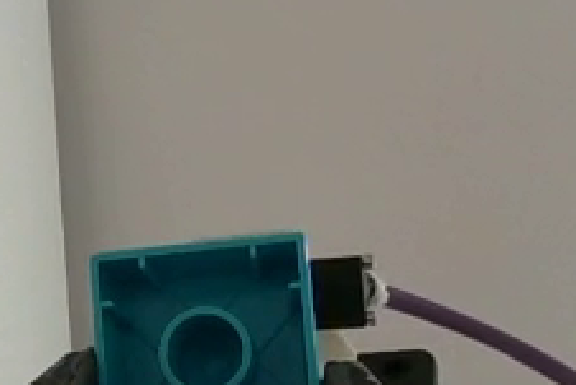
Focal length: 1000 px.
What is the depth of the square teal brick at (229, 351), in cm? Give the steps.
True size ≈ 3.1 cm
Opposite edges: (99, 363), (315, 344)
Size in pixels = √((315 − 99)² + (363 − 344)²) = 217 px
Distance from the camera = focal length × true size / size in pixels = 1000 × 3.1 / 217 = 14.3 cm
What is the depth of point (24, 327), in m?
0.65
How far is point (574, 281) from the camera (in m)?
0.78
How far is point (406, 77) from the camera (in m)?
0.81
